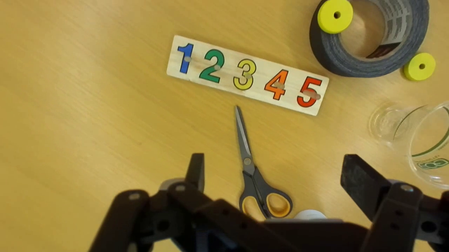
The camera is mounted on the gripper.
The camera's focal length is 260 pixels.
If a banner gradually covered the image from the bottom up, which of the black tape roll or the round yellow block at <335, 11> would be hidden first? the black tape roll
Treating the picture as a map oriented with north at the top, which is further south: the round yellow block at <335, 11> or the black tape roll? the black tape roll
